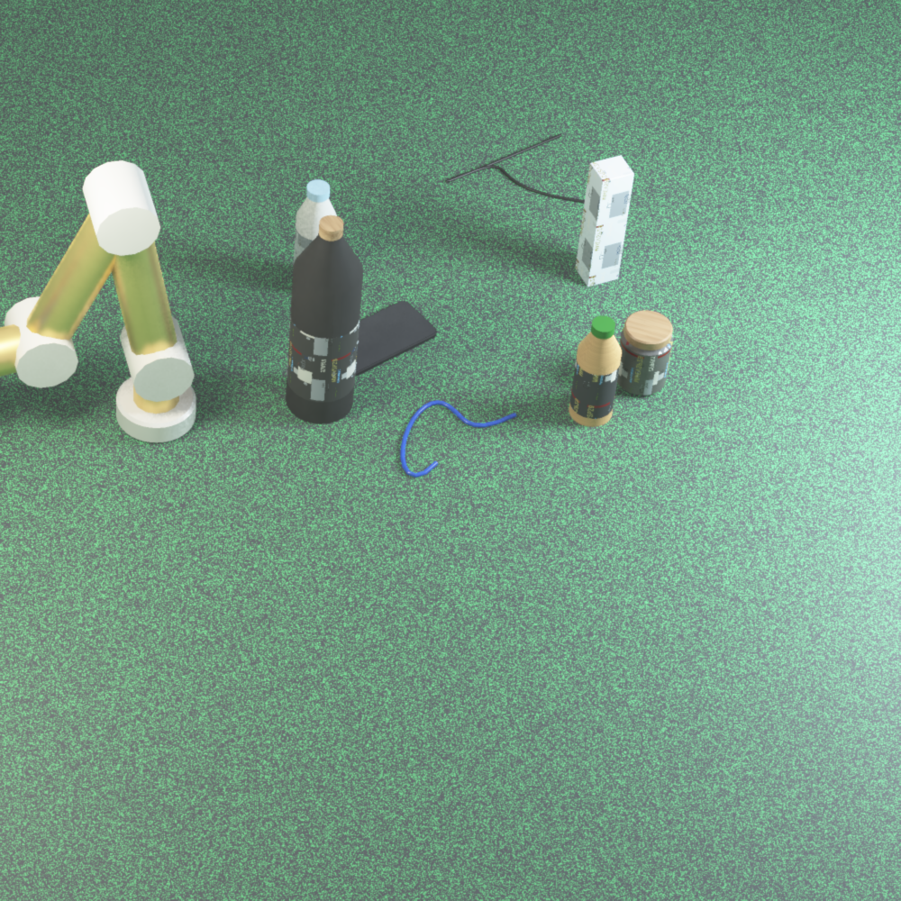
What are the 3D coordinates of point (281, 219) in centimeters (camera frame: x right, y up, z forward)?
(-23.1, 31.6, 460.9)

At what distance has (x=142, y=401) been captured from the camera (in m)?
4.280

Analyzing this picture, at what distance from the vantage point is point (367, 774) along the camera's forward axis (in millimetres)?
3960

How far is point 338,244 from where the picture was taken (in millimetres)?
4162

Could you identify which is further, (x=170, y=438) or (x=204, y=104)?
(x=204, y=104)

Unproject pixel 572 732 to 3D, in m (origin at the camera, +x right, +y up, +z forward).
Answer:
(0.146, -0.337, 4.026)

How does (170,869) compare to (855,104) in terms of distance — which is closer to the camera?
(170,869)

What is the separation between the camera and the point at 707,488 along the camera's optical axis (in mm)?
4320

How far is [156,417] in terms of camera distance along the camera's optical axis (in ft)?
14.057

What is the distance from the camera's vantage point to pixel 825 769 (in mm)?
4016

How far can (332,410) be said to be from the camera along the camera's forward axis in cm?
433.3

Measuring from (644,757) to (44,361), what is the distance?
35.12 inches

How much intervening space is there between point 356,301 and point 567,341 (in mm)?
386

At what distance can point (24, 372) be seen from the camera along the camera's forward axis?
4190 mm

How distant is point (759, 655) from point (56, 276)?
0.978m

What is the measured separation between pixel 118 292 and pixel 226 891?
2.555 feet

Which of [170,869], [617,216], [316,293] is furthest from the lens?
[617,216]
